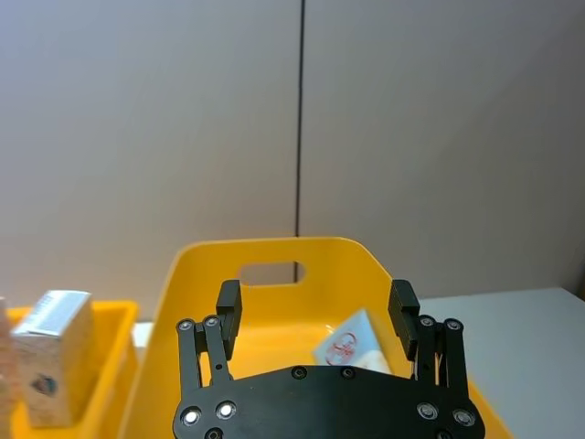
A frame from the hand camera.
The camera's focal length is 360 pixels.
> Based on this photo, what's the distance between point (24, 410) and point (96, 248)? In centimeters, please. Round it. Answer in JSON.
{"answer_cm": 17}
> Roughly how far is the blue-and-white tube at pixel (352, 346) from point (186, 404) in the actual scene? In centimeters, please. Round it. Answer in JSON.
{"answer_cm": 27}
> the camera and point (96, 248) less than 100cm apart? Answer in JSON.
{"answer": true}
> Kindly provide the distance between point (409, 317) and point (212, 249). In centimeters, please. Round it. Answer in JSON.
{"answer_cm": 28}
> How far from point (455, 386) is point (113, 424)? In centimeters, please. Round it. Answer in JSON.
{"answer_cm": 27}
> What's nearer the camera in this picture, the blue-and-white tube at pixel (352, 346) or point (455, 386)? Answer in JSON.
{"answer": "point (455, 386)"}
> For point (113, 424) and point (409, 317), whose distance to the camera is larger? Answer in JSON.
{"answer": "point (113, 424)"}
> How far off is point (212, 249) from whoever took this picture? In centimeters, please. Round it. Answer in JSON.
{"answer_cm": 40}
